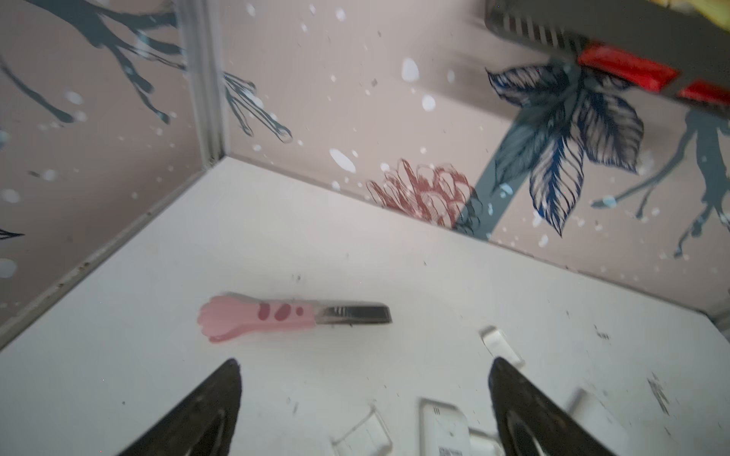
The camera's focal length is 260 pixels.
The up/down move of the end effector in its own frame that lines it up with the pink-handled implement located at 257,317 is 138 mm down.
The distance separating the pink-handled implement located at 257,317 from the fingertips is 244 mm.
